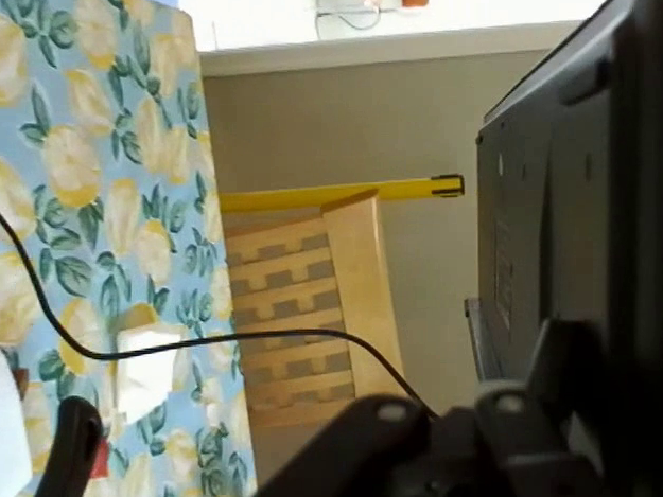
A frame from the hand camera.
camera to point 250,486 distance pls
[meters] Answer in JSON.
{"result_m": 1.111}
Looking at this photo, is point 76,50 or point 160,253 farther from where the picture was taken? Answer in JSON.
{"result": "point 160,253"}
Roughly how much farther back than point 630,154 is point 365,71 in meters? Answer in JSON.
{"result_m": 2.735}
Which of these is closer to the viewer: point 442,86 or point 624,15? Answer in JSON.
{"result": "point 624,15"}
